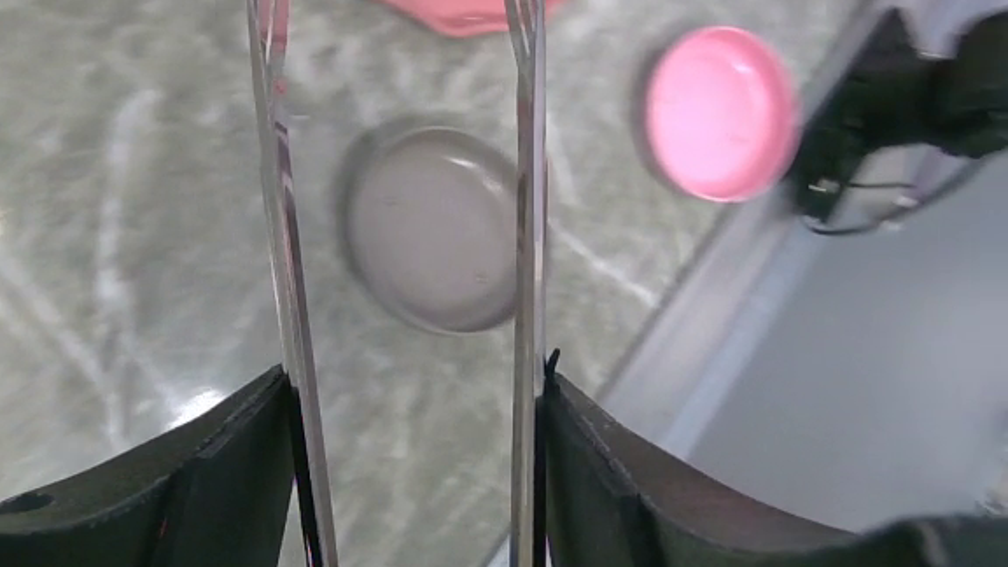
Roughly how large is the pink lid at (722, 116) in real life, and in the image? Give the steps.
True size ≈ 11.2 cm
Endpoints: (722, 27), (722, 200)
Apparent size = 200 - 27 = 173 px
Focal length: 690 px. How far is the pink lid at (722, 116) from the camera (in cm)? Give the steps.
Depth = focal length × true size / apparent size = 690 × 11.2 / 173 = 44.7 cm
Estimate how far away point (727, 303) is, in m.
0.504
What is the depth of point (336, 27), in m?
0.347
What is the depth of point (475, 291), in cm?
37.7
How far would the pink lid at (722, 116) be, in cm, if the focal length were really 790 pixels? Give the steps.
Depth = focal length × true size / apparent size = 790 × 11.2 / 173 = 51.1 cm
